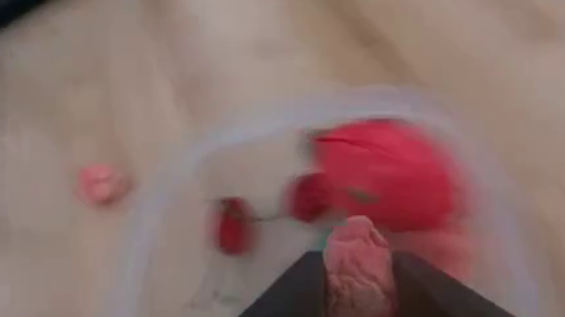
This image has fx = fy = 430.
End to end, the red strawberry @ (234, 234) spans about 30 millimeters.
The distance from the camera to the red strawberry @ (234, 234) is 219 millimeters.
